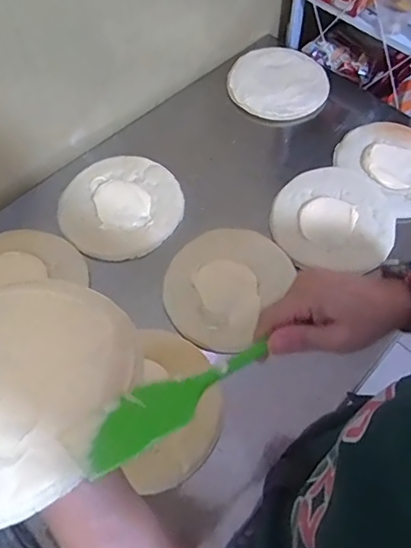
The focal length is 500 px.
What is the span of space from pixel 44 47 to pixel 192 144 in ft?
1.085

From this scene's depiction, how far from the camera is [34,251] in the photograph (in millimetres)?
780

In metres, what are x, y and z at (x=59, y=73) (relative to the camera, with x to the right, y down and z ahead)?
(-0.228, -0.316, 0.749)

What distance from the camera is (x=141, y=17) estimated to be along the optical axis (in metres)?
0.825

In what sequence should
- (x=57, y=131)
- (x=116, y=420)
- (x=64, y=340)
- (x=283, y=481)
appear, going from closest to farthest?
(x=116, y=420) < (x=64, y=340) < (x=283, y=481) < (x=57, y=131)

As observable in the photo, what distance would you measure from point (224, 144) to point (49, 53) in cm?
36.1

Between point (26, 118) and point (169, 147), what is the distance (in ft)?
0.910

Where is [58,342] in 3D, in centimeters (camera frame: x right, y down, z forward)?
(-10.8, 4.8, 38.4)

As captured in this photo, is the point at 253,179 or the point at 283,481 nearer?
the point at 283,481

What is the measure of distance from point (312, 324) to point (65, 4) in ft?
1.958

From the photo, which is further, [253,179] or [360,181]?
[253,179]

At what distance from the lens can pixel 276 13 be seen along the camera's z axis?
3.183ft

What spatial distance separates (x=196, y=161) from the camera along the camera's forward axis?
0.944 metres

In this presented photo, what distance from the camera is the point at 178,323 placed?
73.2 cm

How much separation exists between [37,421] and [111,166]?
593mm

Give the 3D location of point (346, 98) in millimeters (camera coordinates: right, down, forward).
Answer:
(294, -368, 979)

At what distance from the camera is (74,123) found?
2.733ft

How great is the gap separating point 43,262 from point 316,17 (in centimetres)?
71.5

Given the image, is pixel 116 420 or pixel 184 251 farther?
pixel 184 251

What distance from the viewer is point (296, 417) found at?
0.754 metres

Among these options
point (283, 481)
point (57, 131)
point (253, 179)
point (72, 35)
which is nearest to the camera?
point (283, 481)

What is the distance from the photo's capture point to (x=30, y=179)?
83.3 centimetres

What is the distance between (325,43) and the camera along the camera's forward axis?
3.243 ft
